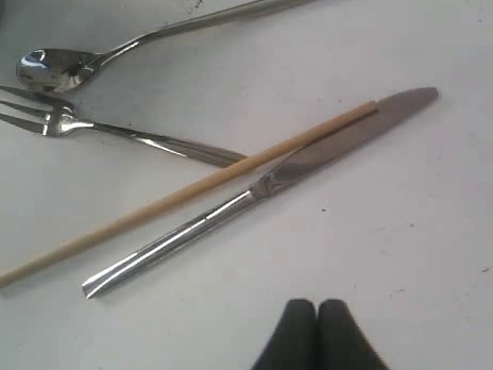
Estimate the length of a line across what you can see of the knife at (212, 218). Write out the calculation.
Real size ~ 21.3 cm
Edge pixels: (85, 295), (431, 87)
Size in pixels = sqrt((431 - 85)**2 + (295 - 87)**2) = 404 px
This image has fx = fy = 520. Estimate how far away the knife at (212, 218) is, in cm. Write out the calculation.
Distance from the camera = focal length * real size / size in pixels = 520 * 21.3 / 404 = 27.4 cm
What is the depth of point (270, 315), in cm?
26.4
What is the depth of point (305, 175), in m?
0.271
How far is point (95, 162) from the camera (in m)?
0.299
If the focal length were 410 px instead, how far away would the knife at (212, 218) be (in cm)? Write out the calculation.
Distance from the camera = focal length * real size / size in pixels = 410 * 21.3 / 404 = 21.6 cm
